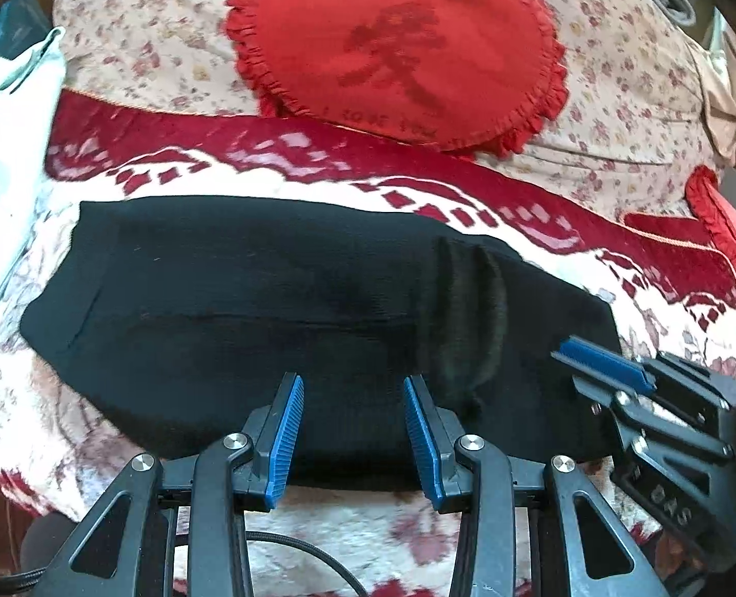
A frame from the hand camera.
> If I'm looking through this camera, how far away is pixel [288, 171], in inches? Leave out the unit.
9.2
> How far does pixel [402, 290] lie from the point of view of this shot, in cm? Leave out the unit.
15.7
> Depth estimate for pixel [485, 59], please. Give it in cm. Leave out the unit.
25.7
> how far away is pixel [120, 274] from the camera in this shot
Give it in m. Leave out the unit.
0.133
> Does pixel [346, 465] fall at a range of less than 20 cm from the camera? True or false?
true
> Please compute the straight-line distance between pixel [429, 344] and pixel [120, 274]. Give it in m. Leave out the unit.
0.169
